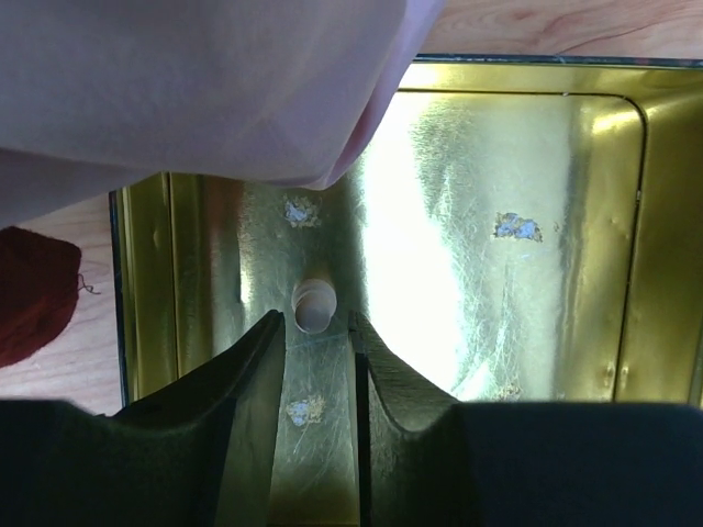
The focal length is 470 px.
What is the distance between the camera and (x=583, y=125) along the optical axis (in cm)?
17.0

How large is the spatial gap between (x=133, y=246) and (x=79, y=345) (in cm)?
7.6

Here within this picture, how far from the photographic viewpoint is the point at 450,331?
0.592 ft

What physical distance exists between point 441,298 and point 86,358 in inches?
5.43

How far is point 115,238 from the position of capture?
4.52 inches

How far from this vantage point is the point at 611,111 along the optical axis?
16.9cm

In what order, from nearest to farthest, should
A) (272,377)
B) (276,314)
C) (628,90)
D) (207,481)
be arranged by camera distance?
(207,481)
(272,377)
(276,314)
(628,90)

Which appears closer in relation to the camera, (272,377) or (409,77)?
(272,377)

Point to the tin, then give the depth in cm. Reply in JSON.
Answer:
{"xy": [690, 220], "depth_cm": 14.8}

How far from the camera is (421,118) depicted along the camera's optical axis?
0.546 ft

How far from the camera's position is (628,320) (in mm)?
180

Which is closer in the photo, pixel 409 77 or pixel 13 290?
pixel 13 290

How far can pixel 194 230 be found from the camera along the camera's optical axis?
16.8 centimetres

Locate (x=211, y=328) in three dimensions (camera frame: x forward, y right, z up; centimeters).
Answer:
(17.6, -5.3, -2.5)

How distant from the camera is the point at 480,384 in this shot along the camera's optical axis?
0.185 meters

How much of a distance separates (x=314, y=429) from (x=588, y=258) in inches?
4.84

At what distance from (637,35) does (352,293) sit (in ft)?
0.446

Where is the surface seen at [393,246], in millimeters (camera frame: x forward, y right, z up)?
(174, 15, 6)
